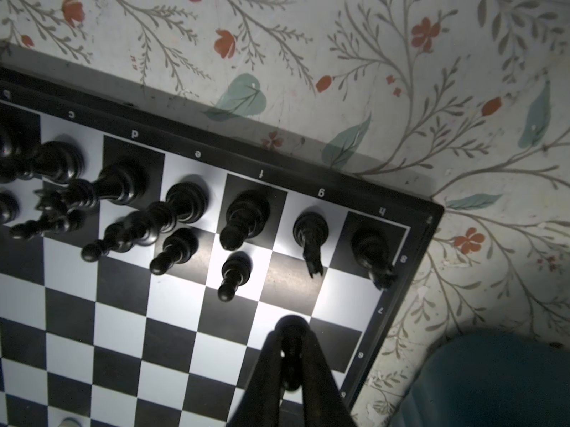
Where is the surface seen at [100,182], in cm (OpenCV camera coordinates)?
(-8.1, -1.3, 10.9)

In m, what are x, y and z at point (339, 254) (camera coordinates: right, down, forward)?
(0.029, 0.021, 0.127)

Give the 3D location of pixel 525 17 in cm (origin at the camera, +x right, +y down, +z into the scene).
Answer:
(11.0, -8.4, 10.4)

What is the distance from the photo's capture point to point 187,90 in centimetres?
12.7

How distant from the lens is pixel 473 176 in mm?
125

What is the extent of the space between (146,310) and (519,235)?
0.222m

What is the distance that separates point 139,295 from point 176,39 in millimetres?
134

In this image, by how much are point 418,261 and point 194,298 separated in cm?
12.7

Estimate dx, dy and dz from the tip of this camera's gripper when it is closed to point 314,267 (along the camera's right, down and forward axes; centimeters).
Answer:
(1.0, -2.8, 0.3)

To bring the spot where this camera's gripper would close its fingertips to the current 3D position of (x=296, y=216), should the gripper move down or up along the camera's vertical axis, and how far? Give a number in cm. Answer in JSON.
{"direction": "up", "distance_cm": 4.7}

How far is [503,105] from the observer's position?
11.5cm

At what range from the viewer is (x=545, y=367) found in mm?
117

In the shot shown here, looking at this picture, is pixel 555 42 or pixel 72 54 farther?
pixel 72 54

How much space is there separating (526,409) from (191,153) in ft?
0.599

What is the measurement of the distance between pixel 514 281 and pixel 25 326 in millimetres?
307

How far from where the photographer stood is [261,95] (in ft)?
0.407

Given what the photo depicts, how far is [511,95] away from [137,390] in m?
0.276

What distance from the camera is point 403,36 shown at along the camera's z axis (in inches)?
4.35

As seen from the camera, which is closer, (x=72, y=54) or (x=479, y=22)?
(x=479, y=22)

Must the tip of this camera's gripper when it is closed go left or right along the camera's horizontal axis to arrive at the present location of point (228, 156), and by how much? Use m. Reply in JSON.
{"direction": "left", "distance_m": 0.030}

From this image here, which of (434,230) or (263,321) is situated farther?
(263,321)

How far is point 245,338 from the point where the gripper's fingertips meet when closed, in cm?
6.4

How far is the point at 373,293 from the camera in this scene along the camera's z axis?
132 mm

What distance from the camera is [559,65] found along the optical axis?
0.108 m

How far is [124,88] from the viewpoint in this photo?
12.9 centimetres
